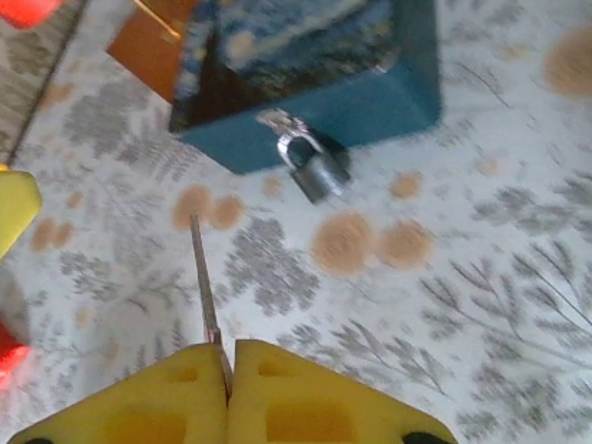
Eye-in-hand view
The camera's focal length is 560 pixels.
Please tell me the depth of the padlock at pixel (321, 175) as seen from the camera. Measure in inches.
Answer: The padlock at pixel (321, 175) sits about 14.2 in away.
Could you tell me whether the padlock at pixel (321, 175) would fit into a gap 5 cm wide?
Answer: Yes.
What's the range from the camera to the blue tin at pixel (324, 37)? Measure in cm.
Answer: I'd estimate 33.7 cm.
